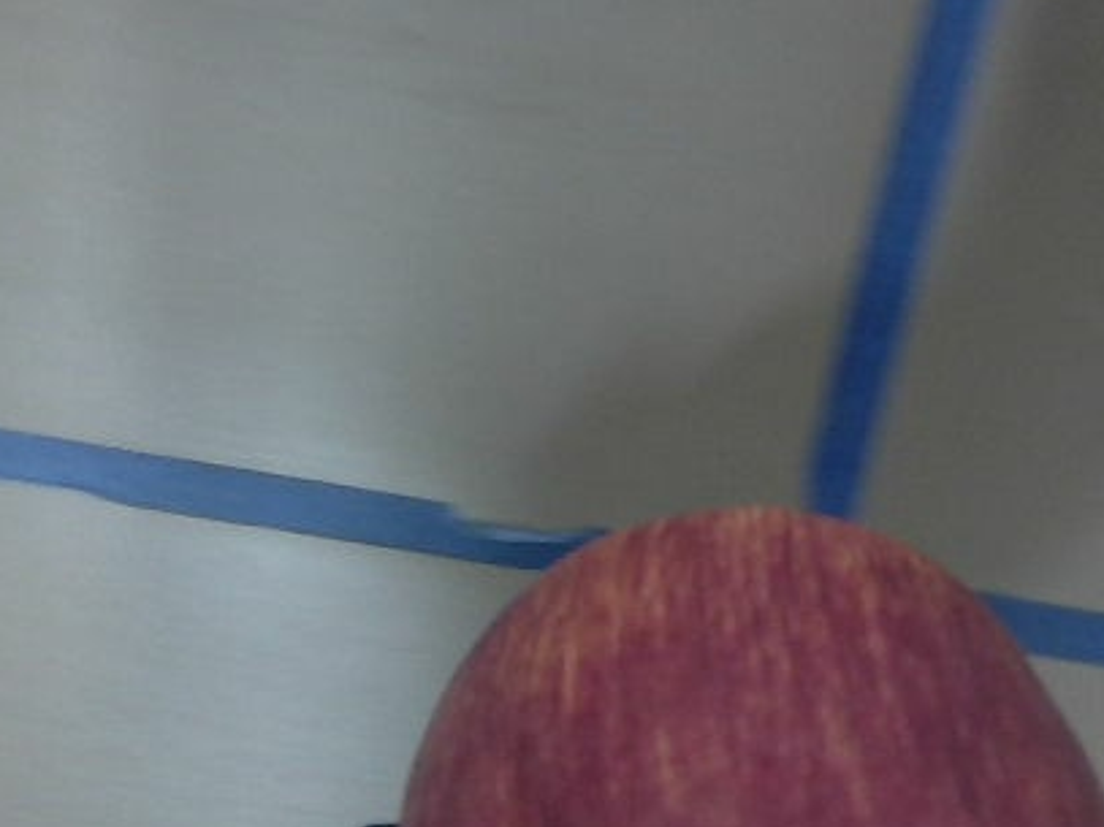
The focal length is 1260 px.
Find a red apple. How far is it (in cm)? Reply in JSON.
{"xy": [750, 795], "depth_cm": 10.9}
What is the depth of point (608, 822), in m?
0.110
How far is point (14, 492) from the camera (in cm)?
21.5
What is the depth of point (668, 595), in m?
0.127
